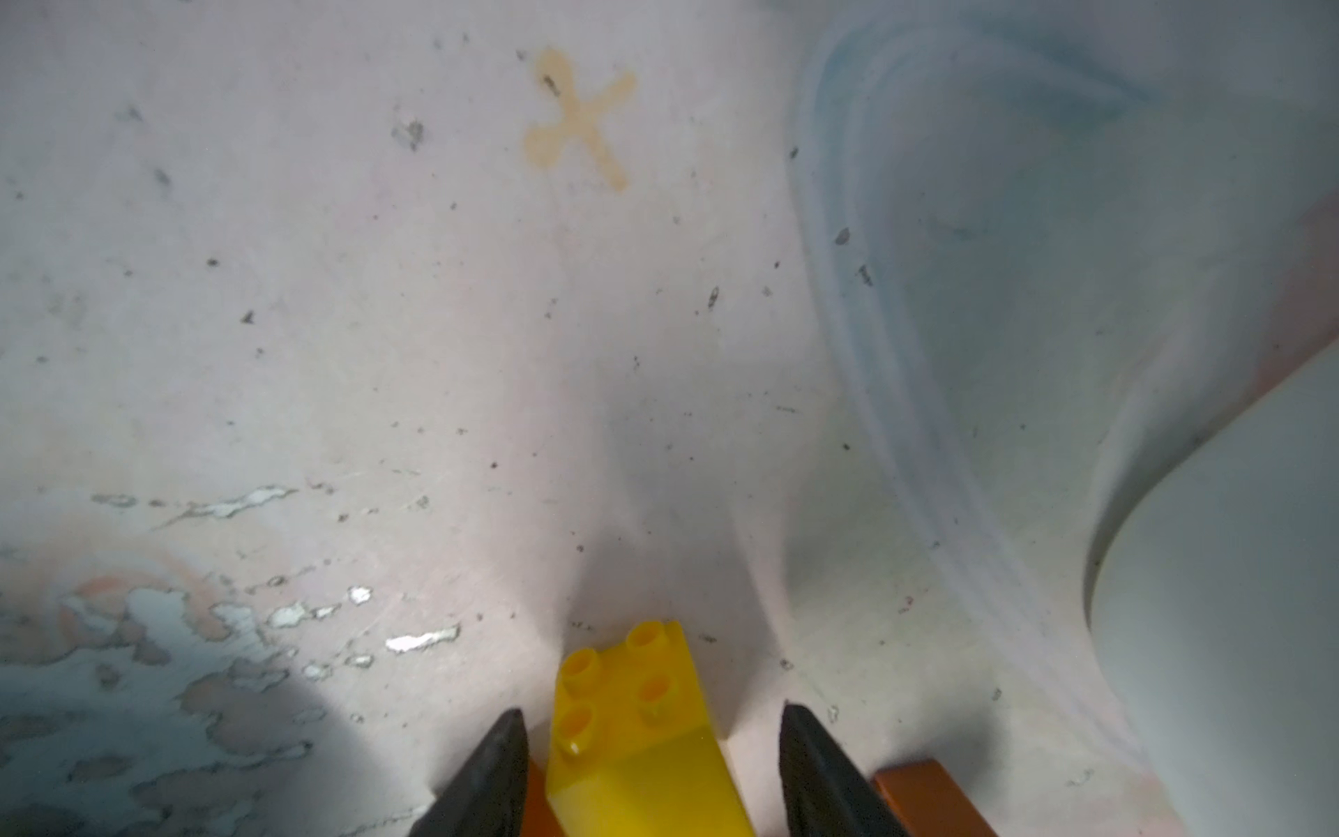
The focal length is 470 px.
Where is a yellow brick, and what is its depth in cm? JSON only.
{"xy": [639, 777], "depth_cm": 8.2}
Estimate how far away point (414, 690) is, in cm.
11.0
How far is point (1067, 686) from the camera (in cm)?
13.3
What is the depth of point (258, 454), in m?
0.094
